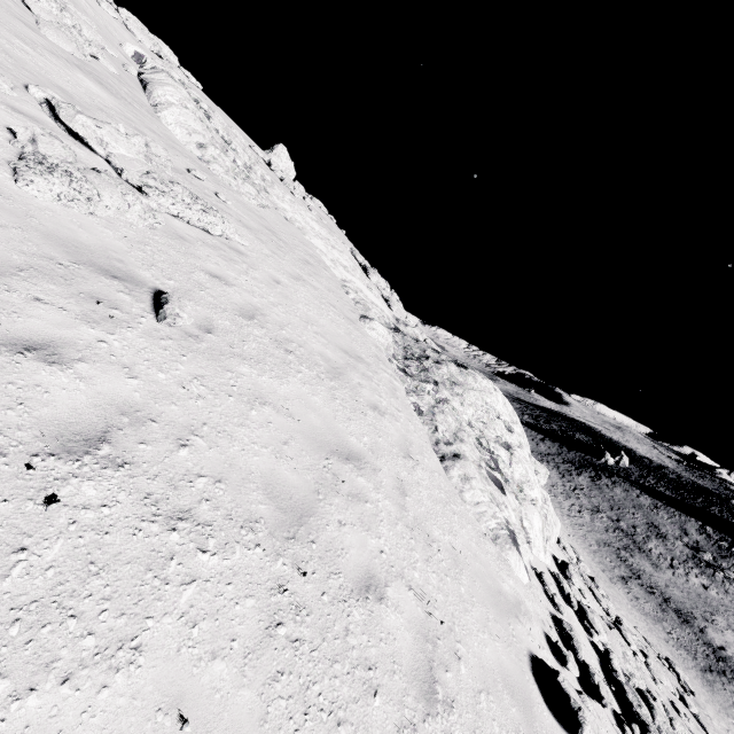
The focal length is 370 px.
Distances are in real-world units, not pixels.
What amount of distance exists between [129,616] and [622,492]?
69934 mm

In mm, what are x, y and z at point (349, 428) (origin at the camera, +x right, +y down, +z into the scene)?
(-321, 1108, 6629)

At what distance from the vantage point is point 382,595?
4.35 metres

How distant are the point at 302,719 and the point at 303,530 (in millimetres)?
1617

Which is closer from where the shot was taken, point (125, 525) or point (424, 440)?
point (125, 525)

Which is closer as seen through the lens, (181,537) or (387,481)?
(181,537)

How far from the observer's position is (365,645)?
3.68 metres

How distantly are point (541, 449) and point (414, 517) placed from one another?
218 feet

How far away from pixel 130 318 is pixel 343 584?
417cm

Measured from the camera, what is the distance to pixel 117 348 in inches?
166

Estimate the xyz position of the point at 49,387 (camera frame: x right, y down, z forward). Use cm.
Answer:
(-289, 18, 334)

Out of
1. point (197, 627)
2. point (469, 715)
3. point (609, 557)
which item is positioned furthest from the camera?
point (609, 557)

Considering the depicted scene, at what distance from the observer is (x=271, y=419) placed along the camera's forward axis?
5.25 metres

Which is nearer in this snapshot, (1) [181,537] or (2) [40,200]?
(1) [181,537]

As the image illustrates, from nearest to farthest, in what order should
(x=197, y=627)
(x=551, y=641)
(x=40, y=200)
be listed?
1. (x=197, y=627)
2. (x=40, y=200)
3. (x=551, y=641)

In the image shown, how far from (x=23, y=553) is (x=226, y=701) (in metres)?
1.71

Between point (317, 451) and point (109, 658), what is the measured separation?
10.8 ft

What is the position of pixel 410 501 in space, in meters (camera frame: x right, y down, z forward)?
(0.76, 2.37, 6.46)

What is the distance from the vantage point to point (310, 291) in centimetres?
1105

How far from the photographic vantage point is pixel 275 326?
7621 mm

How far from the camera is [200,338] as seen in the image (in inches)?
215

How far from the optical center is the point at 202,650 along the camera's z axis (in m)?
2.70

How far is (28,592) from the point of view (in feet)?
7.52
